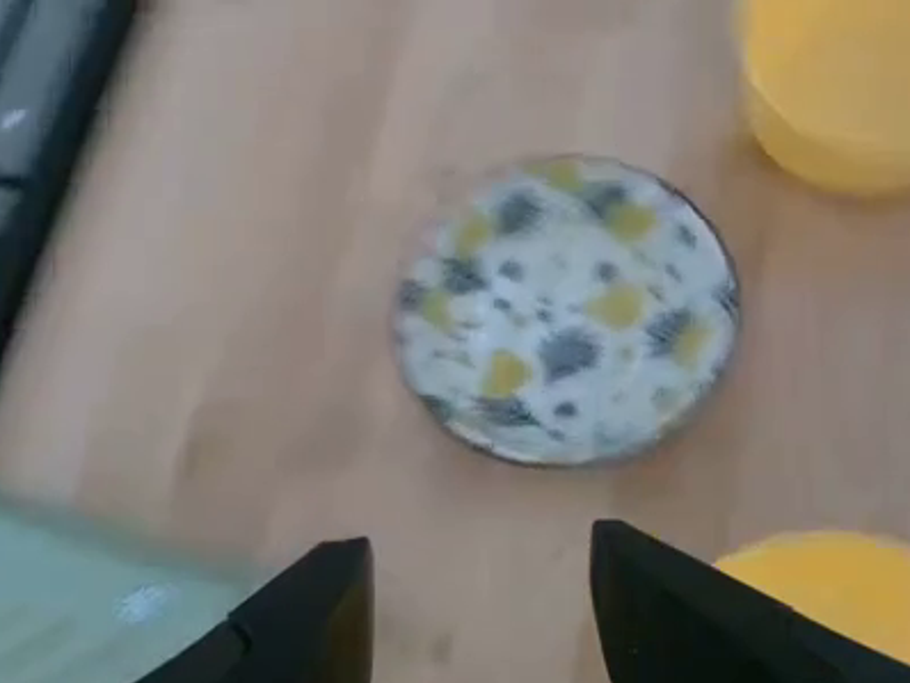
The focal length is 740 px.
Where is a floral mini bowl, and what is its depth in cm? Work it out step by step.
Position in the image: (570, 293)
Opposite edges: (462, 209), (677, 424)
Size in pixels = sqrt((677 - 462)^2 + (424 - 209)^2) = 304 px
Physical size: about 12.8 cm
Distance from the camera = focal length * physical size / size in pixels = 740 * 12.8 / 304 = 31.2 cm
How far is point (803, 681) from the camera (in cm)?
6.1
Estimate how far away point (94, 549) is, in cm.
19.0
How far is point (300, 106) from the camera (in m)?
0.386
